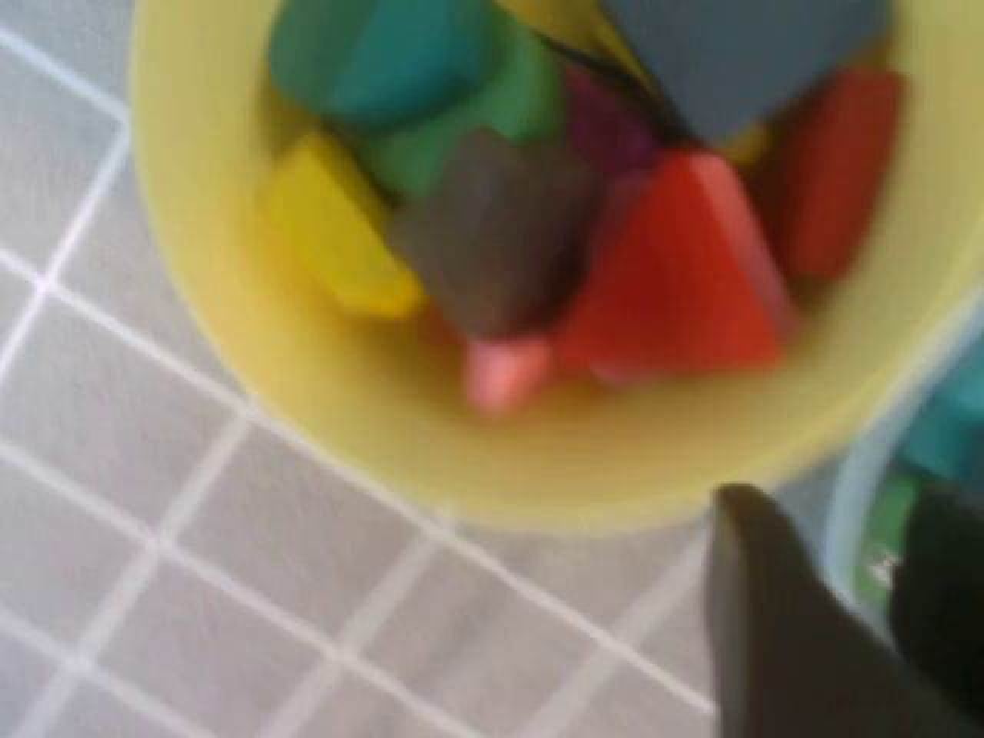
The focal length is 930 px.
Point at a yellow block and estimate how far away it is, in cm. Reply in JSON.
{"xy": [323, 208], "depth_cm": 14.5}
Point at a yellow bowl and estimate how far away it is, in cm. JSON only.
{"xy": [595, 460], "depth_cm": 15.1}
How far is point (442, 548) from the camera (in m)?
0.20
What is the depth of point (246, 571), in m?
0.21
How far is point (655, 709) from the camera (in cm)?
20.7
